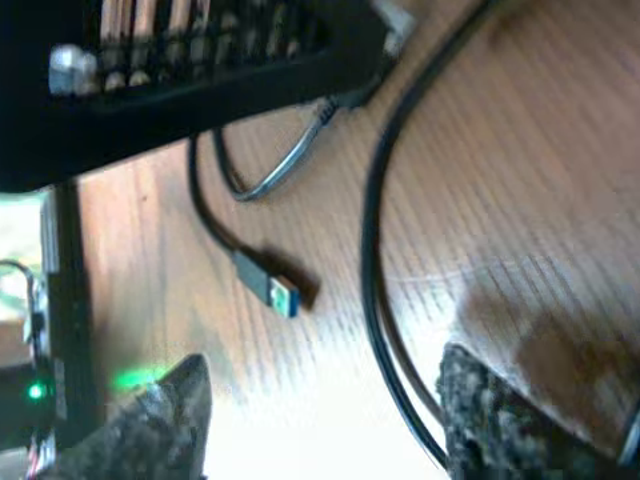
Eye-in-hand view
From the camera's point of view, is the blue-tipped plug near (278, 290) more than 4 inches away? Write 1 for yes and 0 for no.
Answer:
1
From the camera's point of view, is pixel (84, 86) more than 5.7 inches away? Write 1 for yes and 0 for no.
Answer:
0
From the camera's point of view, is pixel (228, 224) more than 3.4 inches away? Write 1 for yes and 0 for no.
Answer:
1
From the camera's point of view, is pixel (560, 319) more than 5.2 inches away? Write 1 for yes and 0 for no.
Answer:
0
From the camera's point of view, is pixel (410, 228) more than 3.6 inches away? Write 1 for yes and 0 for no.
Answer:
1
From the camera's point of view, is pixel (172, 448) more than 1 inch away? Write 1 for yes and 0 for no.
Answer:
1
